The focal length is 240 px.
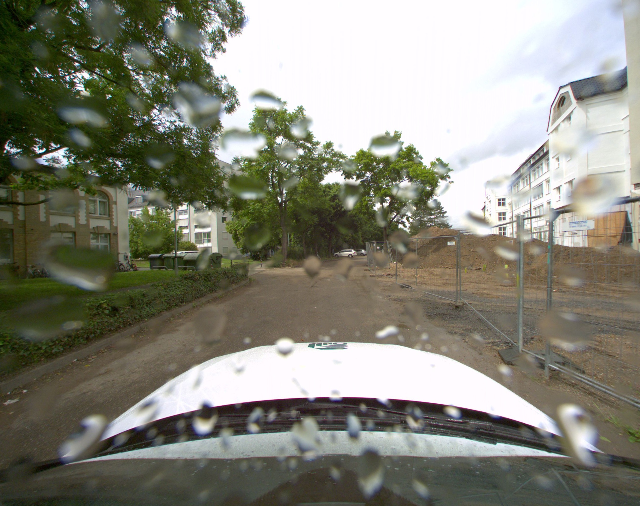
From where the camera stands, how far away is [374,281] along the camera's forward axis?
11.6 meters

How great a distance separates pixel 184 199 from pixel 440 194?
16748 mm

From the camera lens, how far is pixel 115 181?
5.07 m

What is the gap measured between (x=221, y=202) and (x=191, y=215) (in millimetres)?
46203

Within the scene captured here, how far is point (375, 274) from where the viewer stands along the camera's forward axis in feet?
44.5

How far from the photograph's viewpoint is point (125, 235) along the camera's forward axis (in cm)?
2104

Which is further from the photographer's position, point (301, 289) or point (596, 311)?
point (301, 289)

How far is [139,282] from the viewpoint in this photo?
1067cm

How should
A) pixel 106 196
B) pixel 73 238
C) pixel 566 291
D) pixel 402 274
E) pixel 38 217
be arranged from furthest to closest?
pixel 106 196, pixel 73 238, pixel 38 217, pixel 402 274, pixel 566 291

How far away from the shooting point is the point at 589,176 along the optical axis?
85.7 ft

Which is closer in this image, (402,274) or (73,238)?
(402,274)

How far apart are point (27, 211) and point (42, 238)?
1.88 meters

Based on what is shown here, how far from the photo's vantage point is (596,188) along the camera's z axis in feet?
85.1

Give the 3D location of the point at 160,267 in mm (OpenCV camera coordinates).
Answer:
(-13118, 1255, 19209)

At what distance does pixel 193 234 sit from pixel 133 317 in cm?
5094

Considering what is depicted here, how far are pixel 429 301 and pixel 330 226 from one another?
27741 mm

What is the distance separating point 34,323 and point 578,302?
11.2 meters

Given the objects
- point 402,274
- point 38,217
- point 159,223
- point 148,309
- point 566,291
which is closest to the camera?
point 148,309

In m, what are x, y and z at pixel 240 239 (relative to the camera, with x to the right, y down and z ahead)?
(-12.75, -1.85, 36.26)

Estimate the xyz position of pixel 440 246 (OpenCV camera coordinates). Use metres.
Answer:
(9.18, -0.38, 18.88)

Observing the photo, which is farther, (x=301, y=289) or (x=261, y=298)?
(x=301, y=289)

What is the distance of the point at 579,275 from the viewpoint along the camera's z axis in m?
10.4

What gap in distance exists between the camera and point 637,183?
16.8 meters
